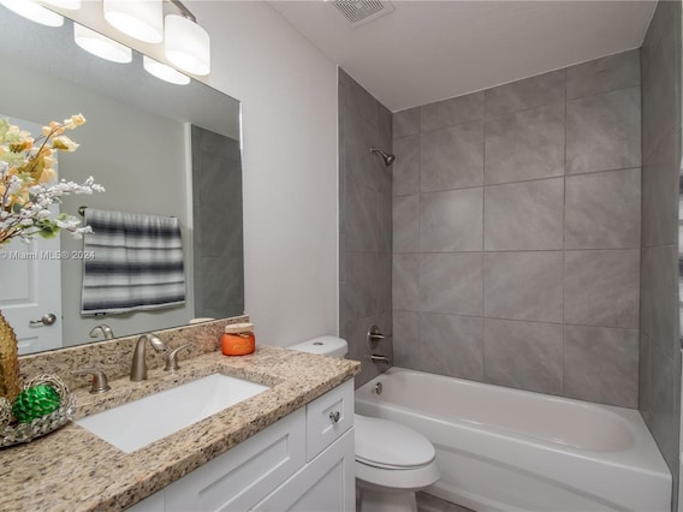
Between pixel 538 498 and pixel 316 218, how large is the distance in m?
1.76

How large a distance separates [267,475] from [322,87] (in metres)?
1.92

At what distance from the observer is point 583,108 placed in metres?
2.10

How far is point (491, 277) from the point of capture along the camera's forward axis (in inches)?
92.7

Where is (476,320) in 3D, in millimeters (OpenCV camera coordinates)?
(946, 453, 2405)

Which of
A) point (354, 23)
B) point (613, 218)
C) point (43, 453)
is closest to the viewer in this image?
point (43, 453)

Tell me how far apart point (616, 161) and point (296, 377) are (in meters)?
2.20

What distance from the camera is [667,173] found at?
58.8 inches

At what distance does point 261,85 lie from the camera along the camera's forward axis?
60.8 inches

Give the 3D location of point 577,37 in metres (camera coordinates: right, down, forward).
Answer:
(1.27, -1.17, 1.86)

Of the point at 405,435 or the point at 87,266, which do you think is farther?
the point at 405,435

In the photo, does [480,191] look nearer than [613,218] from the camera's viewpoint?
No

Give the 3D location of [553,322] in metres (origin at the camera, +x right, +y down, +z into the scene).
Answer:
(1.34, 0.42, 2.18)

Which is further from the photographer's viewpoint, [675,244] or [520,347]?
[520,347]

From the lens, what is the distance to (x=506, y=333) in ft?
7.58

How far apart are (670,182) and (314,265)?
1619 mm

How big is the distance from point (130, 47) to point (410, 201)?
202 cm

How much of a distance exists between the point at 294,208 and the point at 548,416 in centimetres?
201

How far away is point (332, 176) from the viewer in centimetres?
205

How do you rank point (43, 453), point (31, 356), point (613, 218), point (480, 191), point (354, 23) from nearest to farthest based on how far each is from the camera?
point (43, 453) < point (31, 356) < point (354, 23) < point (613, 218) < point (480, 191)

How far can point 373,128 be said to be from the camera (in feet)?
8.07

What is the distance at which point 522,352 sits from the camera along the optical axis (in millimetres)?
2264

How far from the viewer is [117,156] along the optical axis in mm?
1021
